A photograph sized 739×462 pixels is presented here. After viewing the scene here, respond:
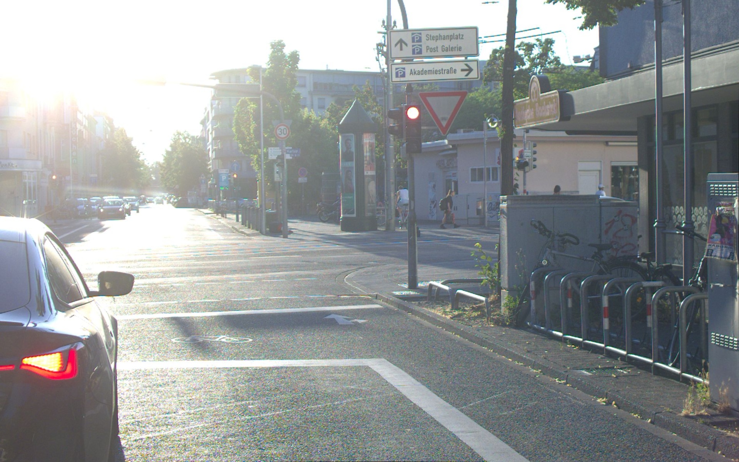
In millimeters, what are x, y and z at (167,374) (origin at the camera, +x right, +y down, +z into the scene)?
(-1753, 1294, 11588)

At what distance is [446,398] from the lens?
10.4 metres

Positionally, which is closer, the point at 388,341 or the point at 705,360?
the point at 705,360

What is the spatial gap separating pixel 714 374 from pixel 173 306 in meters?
9.72

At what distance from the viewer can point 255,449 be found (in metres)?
8.17

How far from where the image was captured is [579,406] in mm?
10089

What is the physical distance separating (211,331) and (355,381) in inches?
177

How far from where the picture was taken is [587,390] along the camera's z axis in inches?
427

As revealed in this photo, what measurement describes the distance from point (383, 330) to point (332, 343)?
148 cm

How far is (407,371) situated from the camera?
1189 centimetres

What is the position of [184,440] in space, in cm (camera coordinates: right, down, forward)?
(-117, 136, 845)

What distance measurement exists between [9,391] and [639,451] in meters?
4.65

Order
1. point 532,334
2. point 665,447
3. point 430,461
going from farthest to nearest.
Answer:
point 532,334 > point 665,447 > point 430,461

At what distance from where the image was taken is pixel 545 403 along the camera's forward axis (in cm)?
1016

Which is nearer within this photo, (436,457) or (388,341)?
(436,457)

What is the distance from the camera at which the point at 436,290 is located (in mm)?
21569

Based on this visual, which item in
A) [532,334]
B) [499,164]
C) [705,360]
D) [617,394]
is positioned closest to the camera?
[617,394]

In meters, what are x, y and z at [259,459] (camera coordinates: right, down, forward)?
(-0.64, 1.38, 7.85)

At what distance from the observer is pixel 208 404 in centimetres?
999

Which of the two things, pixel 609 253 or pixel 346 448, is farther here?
pixel 609 253

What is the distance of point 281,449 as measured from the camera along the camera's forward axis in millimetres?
8210

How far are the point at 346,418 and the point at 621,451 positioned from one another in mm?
2062

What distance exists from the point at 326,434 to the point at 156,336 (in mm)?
6497
